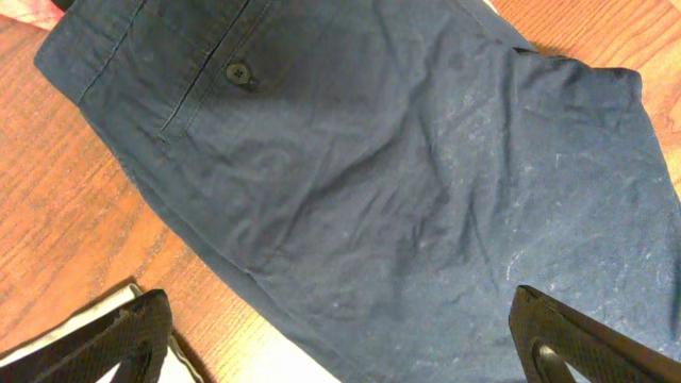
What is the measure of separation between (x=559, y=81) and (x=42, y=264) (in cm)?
40.0

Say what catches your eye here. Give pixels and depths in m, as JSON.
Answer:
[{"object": "navy cloth", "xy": [404, 160], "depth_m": 0.248}]

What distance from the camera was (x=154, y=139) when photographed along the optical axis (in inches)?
9.53

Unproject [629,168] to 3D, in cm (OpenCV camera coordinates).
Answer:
(22.0, -1.6, 25.7)

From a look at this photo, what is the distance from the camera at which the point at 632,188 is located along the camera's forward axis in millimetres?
258

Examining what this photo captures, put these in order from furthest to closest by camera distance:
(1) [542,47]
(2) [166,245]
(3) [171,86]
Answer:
(1) [542,47] → (2) [166,245] → (3) [171,86]

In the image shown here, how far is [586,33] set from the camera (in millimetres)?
282

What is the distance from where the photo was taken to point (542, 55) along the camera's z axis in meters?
0.25

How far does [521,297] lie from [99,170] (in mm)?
281

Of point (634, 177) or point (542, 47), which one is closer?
point (634, 177)

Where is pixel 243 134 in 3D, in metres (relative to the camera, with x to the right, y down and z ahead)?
(-0.067, -0.039, 0.244)

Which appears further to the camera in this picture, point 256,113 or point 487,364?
point 487,364

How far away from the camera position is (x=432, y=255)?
0.828 feet

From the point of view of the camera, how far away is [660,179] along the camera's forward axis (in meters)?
0.26

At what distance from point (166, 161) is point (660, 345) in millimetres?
395

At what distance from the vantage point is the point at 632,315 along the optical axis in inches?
10.29

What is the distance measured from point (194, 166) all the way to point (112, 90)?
74 millimetres

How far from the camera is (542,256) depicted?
0.839 ft
